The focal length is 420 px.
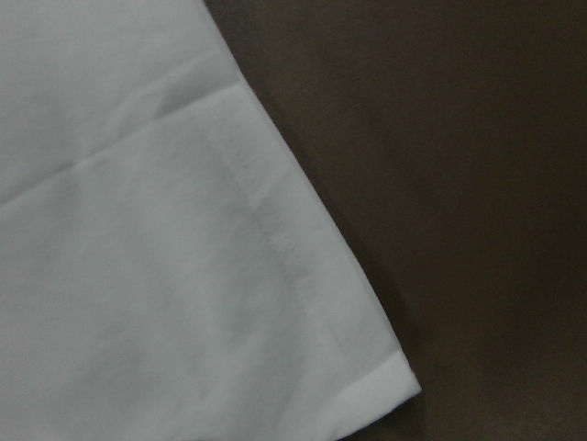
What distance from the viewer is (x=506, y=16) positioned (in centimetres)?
15.3

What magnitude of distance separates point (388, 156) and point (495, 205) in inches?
1.67

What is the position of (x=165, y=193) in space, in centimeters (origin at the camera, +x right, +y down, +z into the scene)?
(-4.5, -0.9, 14.6)

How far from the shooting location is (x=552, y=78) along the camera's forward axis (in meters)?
0.154

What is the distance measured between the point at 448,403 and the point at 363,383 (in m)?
0.032

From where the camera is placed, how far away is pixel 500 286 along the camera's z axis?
152 mm

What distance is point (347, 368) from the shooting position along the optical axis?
14.8cm

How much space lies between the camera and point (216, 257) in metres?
0.147

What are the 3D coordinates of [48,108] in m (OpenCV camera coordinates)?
(-0.084, -0.038, 0.144)

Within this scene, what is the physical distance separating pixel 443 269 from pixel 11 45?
16.8 cm

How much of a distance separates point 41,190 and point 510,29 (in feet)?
0.574

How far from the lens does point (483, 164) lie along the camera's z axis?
152 millimetres

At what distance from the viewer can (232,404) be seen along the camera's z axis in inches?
5.75

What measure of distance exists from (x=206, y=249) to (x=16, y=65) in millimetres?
90

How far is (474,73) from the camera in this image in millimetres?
152

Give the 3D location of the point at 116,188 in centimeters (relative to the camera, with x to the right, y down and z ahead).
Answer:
(-6.1, -1.0, 14.5)

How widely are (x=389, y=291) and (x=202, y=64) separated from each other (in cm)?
10.3

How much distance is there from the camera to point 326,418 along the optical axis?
5.81 inches
